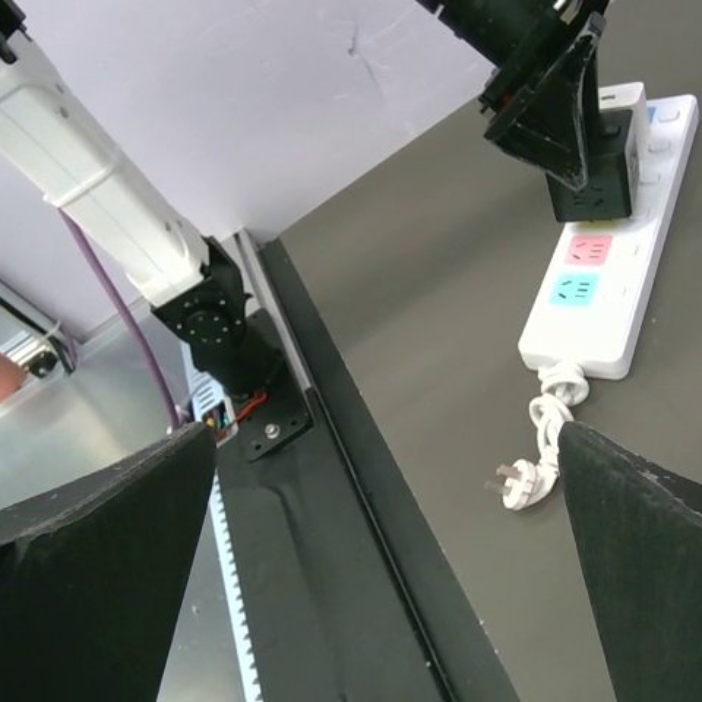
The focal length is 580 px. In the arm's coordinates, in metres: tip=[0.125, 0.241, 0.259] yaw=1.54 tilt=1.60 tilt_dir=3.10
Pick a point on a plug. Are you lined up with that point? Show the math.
Plug: pixel (603, 160)
Going straight down, the gripper lands at: (575, 661)
Offset right in the picture: about 0.102 m
Offset up in the picture: about 0.295 m
Picture right, in the arm's axes = (cos(yaw), sin(yaw)) = (cos(1.54), sin(1.54)) = (0.031, 1.000)
Picture up, in the arm's axes = (-sin(yaw), cos(yaw)) = (-1.000, 0.031)
Move = offset right * picture right + offset up * picture up = 0.102 * (0.031, 1.000) + 0.295 * (-1.000, 0.031) = (-0.292, 0.111) m
New position = tip + move = (0.125, 0.241) + (-0.292, 0.111) = (-0.167, 0.352) m
Length of the move = sqrt((-0.292)^2 + 0.111^2) = 0.312 m
Lined up (within 0.02 m)? 0.312 >= 0.02, so no
